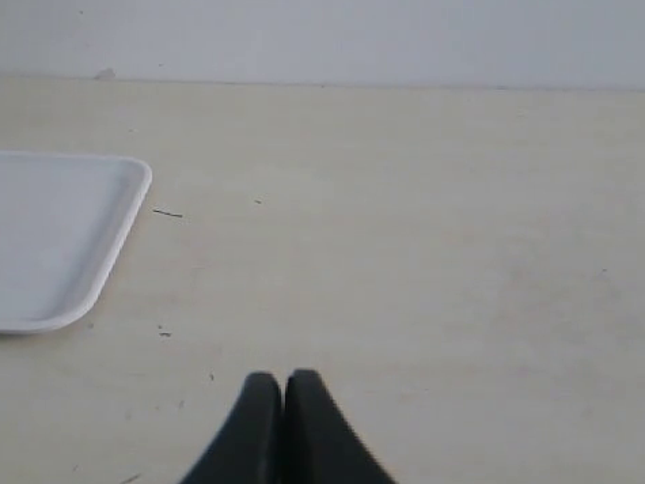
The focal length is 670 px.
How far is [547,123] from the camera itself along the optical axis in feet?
1.987

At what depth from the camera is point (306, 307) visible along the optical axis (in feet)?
1.303

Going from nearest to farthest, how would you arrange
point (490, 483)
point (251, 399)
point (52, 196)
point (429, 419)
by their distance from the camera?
point (251, 399)
point (490, 483)
point (429, 419)
point (52, 196)

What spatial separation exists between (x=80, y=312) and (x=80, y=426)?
0.079m

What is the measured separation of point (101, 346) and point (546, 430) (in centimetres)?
23.5

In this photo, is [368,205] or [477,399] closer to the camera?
[477,399]

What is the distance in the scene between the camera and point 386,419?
0.333 metres

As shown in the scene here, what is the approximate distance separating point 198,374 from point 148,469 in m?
0.060

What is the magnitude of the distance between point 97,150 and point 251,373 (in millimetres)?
283

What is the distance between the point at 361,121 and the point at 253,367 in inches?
12.21

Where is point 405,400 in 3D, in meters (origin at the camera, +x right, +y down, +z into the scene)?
(0.042, 0.080, 0.342)

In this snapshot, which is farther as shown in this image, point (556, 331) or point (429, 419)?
point (556, 331)

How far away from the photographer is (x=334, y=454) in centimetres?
8.7

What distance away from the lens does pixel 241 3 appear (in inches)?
24.44

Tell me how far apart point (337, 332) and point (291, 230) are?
10.4cm

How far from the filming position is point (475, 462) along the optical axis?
315 millimetres

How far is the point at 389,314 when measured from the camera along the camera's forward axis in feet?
1.294

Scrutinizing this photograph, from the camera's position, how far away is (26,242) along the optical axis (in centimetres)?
43.9

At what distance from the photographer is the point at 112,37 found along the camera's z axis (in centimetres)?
64.3

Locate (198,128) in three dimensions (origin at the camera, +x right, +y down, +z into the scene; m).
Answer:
(-0.109, -0.100, 0.584)

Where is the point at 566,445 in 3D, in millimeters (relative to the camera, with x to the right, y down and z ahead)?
(115, 96, 325)

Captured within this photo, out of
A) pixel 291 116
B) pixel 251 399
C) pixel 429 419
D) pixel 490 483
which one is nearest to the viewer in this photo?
pixel 251 399
